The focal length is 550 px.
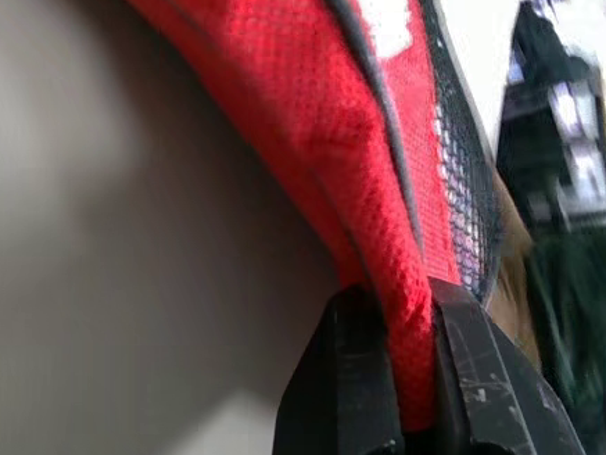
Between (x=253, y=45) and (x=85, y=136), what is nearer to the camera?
(x=253, y=45)

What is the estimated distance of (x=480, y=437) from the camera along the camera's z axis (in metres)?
0.058

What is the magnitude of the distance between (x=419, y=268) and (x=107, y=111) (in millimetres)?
56

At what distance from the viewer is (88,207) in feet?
0.284

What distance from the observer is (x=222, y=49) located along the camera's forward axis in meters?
0.064

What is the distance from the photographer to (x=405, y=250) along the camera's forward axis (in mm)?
68

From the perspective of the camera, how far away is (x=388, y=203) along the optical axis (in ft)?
0.218

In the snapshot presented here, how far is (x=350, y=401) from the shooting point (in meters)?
0.062

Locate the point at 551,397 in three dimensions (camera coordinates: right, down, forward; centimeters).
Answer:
(3.0, 2.1, 6.4)

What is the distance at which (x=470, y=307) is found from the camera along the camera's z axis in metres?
0.075

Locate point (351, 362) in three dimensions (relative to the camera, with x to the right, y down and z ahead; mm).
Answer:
(6, 16, 66)

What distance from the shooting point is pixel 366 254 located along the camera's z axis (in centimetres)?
6.8

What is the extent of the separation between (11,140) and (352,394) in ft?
0.194

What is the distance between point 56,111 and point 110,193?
1.4cm

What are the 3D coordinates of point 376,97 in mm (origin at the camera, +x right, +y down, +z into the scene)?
(9, -16, 67)

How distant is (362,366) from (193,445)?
0.147ft

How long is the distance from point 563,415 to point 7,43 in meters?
0.090

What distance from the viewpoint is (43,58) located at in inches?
3.32
